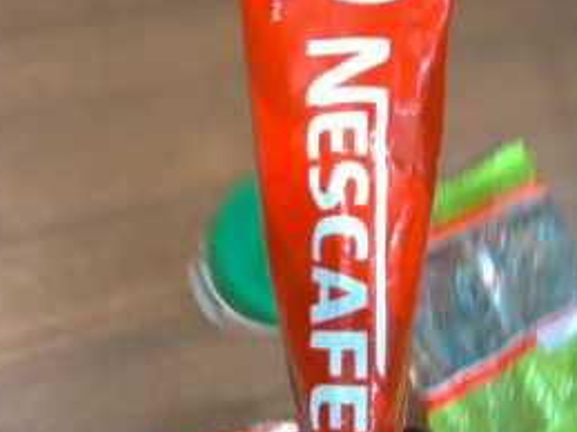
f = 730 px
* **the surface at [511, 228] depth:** 15.2in
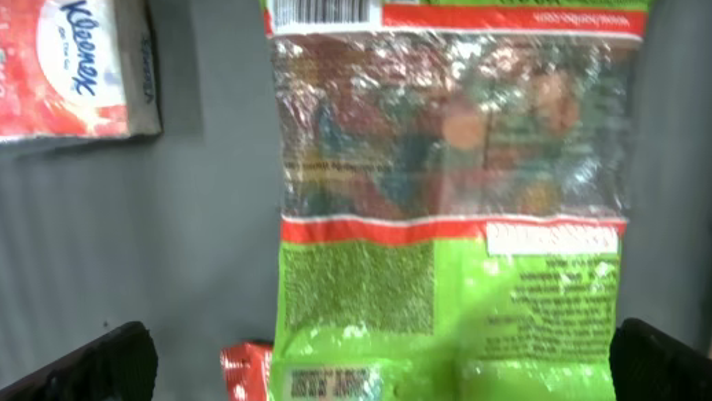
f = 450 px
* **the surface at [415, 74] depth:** 5.6in
